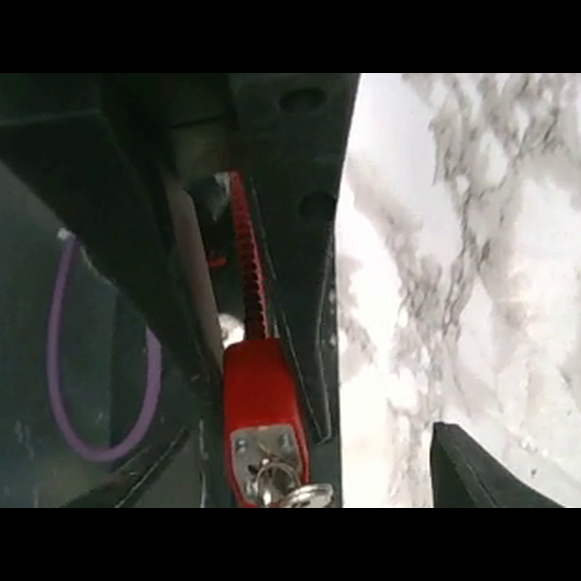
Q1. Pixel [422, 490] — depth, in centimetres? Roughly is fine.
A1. 44

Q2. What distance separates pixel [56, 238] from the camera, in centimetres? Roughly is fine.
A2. 55

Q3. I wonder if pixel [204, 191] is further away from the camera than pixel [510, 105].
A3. no

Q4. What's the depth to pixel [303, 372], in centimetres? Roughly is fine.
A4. 18

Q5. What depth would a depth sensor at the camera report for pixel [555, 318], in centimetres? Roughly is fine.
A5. 46

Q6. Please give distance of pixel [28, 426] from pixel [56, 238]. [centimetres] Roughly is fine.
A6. 14

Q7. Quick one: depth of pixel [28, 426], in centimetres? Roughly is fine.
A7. 50

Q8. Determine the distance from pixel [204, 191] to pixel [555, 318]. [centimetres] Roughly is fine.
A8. 24

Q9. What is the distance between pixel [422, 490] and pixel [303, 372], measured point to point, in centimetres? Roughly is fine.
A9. 29

